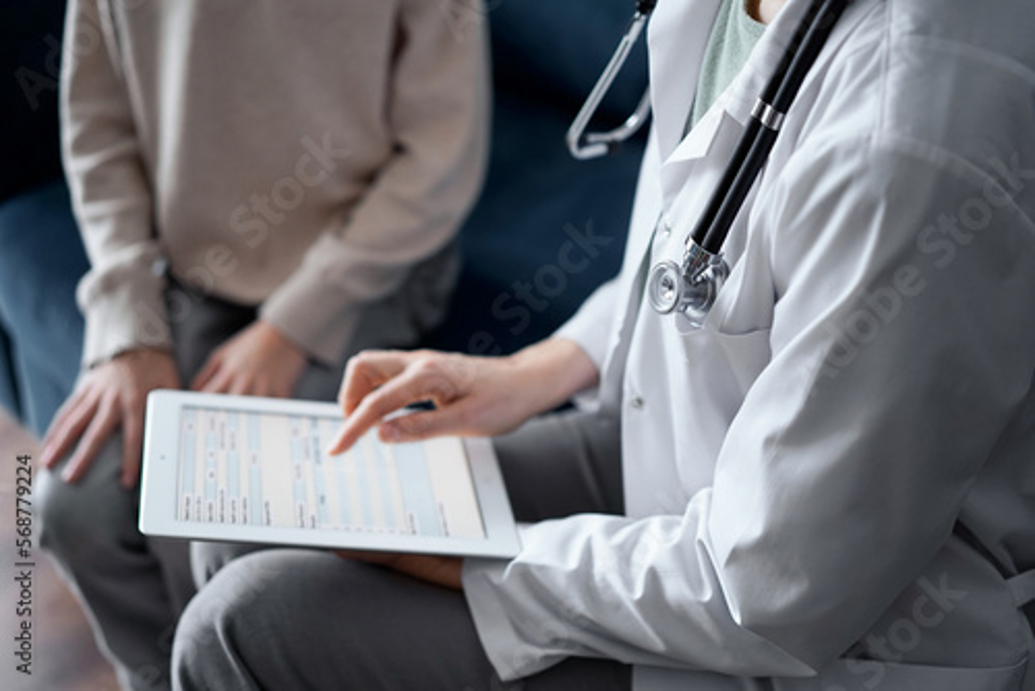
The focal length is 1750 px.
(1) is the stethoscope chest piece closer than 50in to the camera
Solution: yes
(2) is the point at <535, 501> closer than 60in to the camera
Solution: yes
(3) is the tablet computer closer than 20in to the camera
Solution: no
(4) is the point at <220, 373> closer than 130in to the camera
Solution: yes
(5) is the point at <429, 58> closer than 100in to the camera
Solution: yes
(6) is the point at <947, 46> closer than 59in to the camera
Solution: yes
